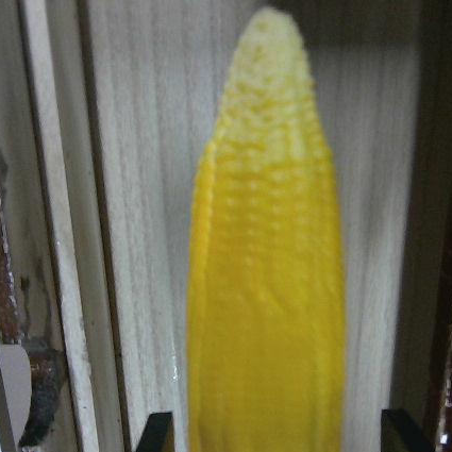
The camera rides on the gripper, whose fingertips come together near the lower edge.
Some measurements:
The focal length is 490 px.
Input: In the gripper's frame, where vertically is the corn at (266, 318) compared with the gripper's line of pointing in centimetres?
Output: 4.0 cm up.
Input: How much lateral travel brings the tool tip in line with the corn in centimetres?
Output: 0.4 cm to the left.
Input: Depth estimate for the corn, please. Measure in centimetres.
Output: 14.8 cm.
